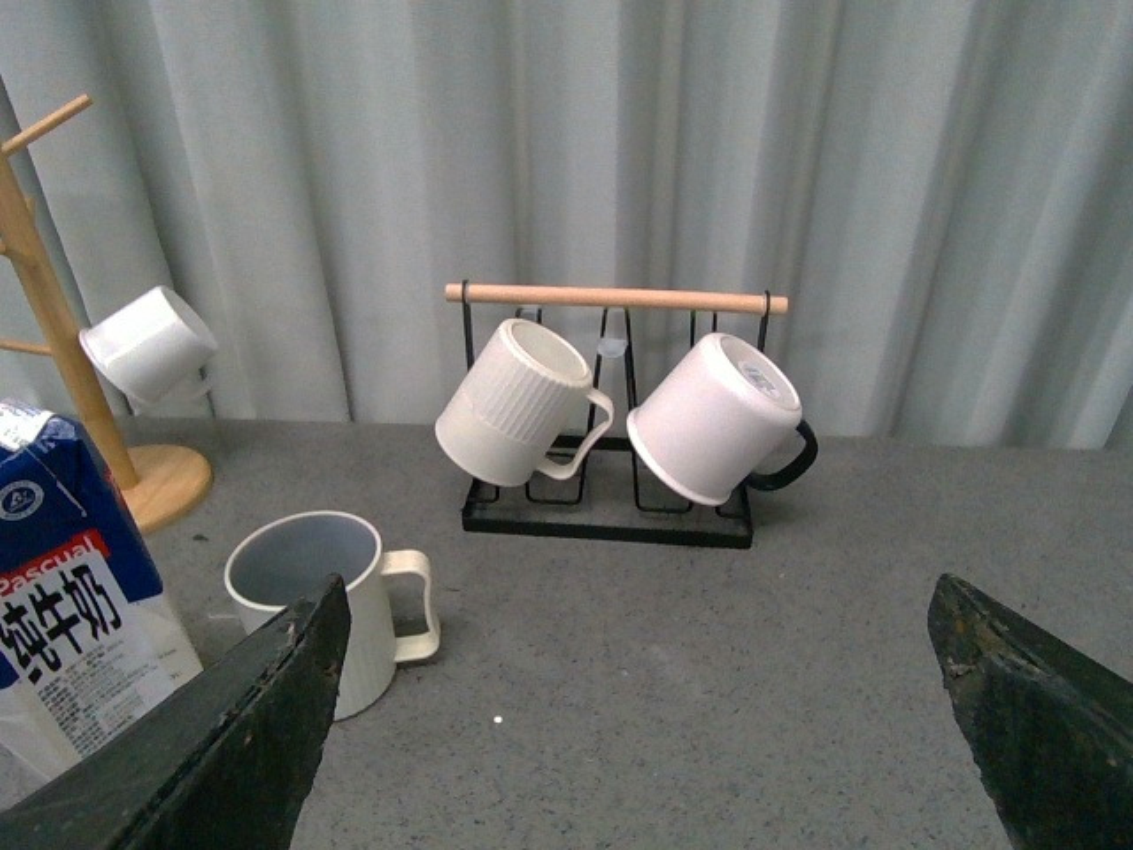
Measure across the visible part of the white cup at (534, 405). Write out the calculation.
Actual size ≈ 11.4 cm
Edge pixels: (483, 479), (573, 349)
Size in pixels = sqrt((573 - 483)^2 + (479 - 349)^2) = 158 px
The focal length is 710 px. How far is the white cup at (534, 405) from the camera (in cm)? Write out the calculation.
Depth = focal length * actual size / size in pixels = 710 * 11.4 / 158 = 51.2 cm
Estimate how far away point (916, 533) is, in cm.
55.7
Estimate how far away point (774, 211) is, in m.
0.60
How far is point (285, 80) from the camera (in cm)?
55.2
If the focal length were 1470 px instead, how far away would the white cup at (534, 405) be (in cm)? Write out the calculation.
Depth = focal length * actual size / size in pixels = 1470 * 11.4 / 158 = 106.1 cm
